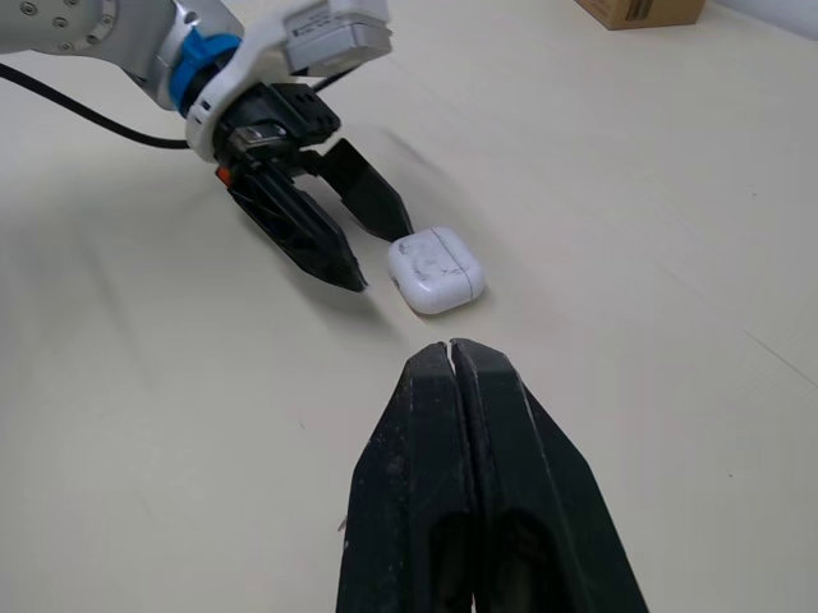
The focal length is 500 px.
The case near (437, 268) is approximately 44 mm in width.
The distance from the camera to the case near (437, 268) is 260 mm.
